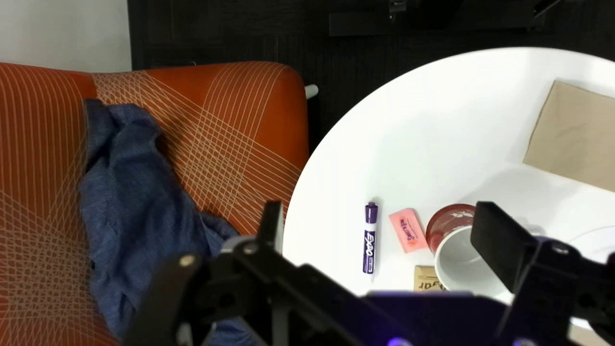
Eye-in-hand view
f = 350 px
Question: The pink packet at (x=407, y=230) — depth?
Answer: ~501 mm.

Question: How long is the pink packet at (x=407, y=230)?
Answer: ~63 mm.

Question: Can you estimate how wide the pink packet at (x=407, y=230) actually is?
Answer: ~36 mm.

